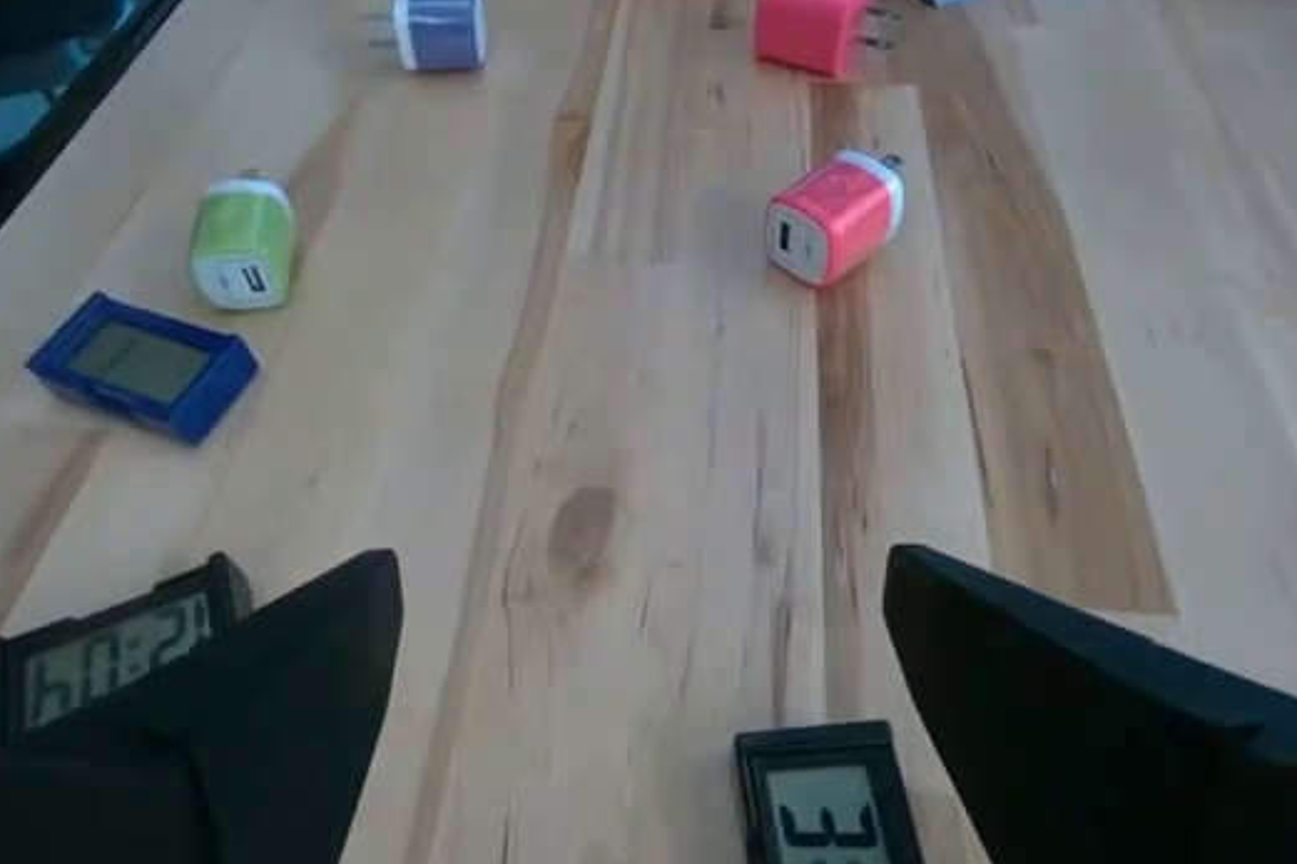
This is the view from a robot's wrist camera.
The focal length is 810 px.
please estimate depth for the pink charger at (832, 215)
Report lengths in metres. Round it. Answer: 0.25m
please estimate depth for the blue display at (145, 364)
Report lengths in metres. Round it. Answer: 0.26m
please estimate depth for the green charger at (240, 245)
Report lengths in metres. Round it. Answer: 0.26m
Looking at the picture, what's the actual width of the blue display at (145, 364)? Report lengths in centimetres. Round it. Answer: 4cm
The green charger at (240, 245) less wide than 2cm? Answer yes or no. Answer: No
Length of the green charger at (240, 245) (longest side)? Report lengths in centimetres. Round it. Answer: 5cm
